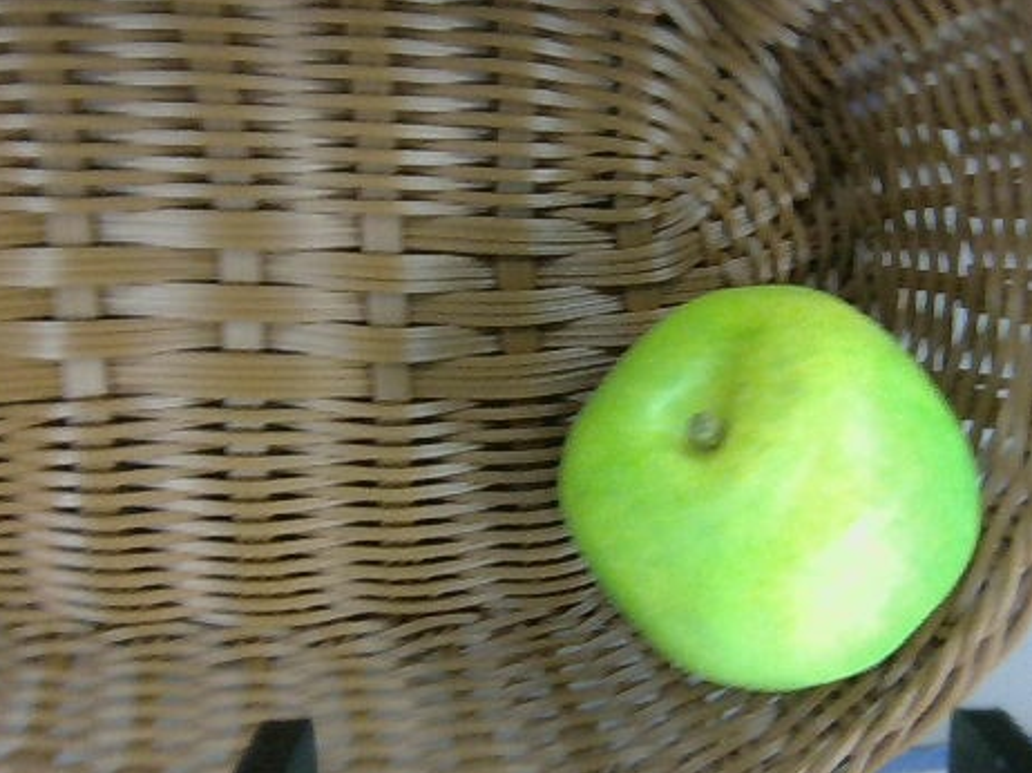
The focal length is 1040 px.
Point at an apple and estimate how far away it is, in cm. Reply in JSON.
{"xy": [771, 416], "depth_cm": 20.4}
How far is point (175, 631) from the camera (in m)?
0.259
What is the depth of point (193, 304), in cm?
23.2
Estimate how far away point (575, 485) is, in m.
0.227
